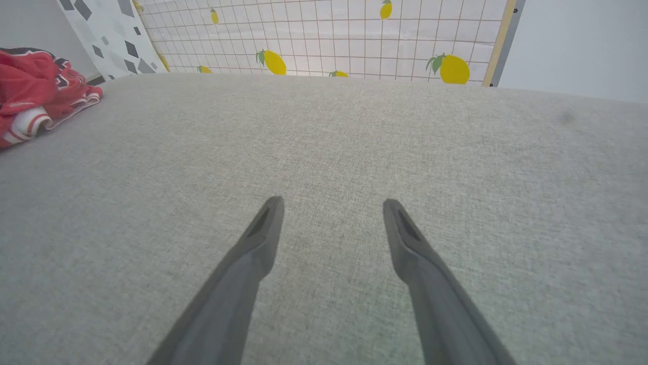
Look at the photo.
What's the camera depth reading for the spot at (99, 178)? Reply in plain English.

19.2 cm or so.

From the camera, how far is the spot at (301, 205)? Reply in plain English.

Maybe 15.1 cm.

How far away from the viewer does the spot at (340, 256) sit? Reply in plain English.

About 12.5 cm.

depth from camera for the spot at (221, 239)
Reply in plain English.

13.9 cm or so.

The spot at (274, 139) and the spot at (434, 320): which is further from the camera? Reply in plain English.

Probably the spot at (274, 139).

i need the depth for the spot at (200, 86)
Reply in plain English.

About 32.9 cm.

